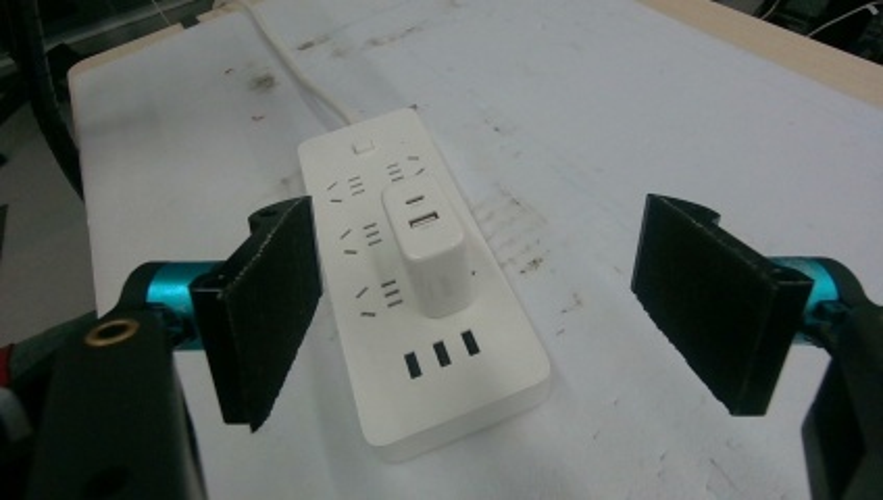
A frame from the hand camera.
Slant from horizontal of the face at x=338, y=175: 1°
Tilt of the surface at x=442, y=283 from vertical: 4°
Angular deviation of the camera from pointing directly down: 38°
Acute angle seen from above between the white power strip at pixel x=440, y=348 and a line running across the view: 71°
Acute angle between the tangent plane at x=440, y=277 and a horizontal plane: 87°
